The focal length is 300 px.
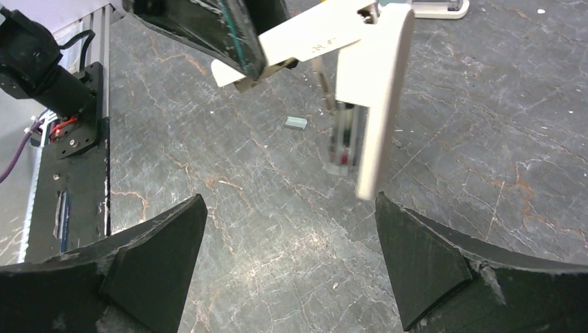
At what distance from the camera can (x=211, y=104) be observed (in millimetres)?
407

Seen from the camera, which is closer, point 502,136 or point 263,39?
point 263,39

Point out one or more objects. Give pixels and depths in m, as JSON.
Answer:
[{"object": "stapler", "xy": [371, 104], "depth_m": 0.137}, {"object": "block", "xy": [296, 123], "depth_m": 0.349}]

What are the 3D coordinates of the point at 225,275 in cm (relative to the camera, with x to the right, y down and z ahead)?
(-6.5, 10.4, 28.8)

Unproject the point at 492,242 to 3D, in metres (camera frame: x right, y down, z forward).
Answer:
(0.160, 0.060, 0.237)

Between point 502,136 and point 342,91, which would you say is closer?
point 342,91

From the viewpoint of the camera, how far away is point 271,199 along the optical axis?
0.31 metres

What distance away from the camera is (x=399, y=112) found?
1.040 ft

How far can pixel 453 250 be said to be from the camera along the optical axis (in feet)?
0.26

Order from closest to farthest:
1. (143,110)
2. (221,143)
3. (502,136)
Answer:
(502,136) < (221,143) < (143,110)

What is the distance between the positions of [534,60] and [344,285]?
0.962 feet

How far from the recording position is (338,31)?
0.13 meters

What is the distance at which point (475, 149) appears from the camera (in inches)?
10.87

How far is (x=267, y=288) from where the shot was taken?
27.2 centimetres

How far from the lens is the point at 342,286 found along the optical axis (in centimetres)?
25.4

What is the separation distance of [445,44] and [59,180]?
53.3 cm

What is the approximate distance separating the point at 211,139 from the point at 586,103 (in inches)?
15.06

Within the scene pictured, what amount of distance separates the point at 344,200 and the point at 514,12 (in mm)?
290
